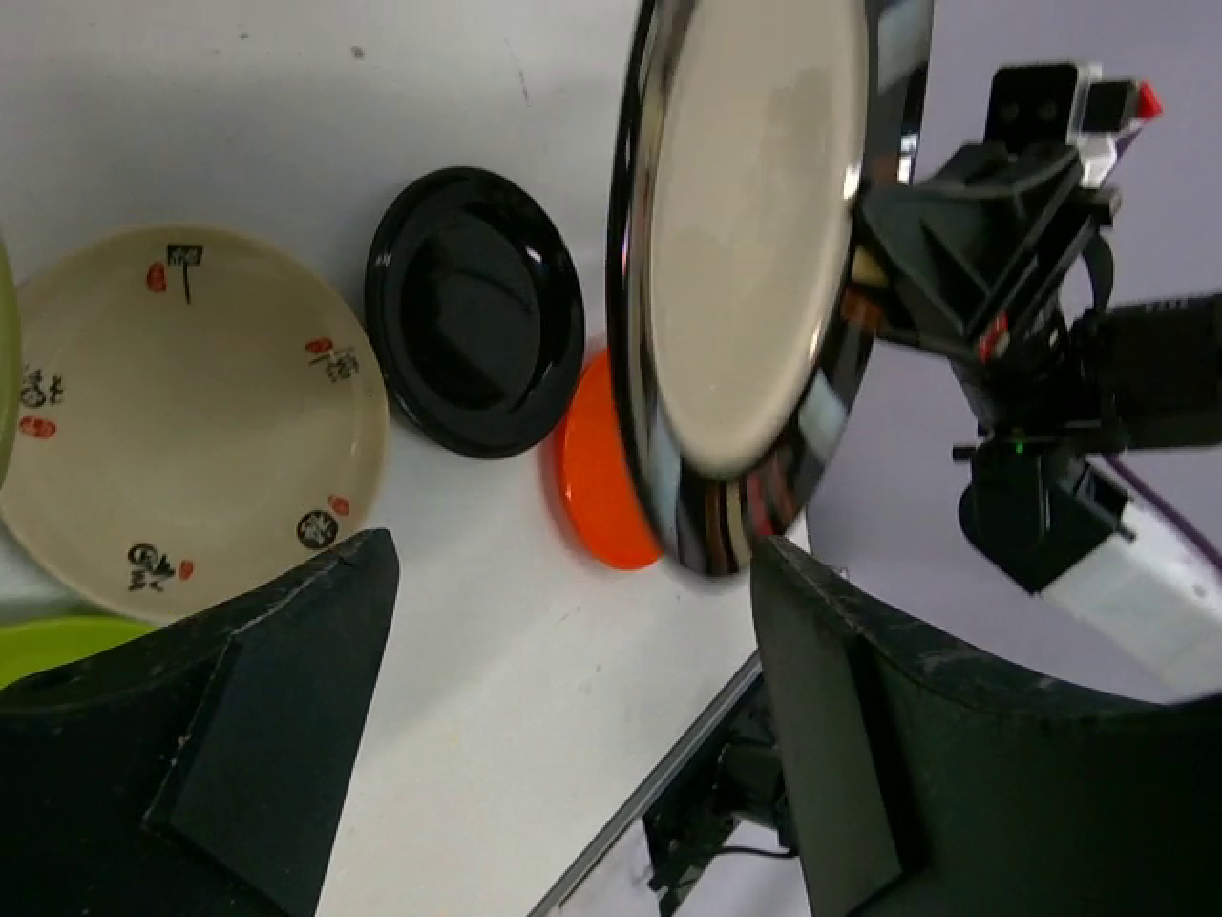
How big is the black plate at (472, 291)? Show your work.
Real span ≈ 14.6 cm
Edge pixels: (474, 169), (474, 455)
Span in pixels = 455 − 169 = 286 px
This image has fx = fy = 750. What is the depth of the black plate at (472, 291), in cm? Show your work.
Distance = focal length × real span / span in pixels = 750 × 14.6 / 286 = 38.3 cm
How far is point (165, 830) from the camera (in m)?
0.073
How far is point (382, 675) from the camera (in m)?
0.369
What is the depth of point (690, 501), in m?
0.218
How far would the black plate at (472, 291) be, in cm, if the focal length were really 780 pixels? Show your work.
Distance = focal length × real span / span in pixels = 780 × 14.6 / 286 = 39.8 cm
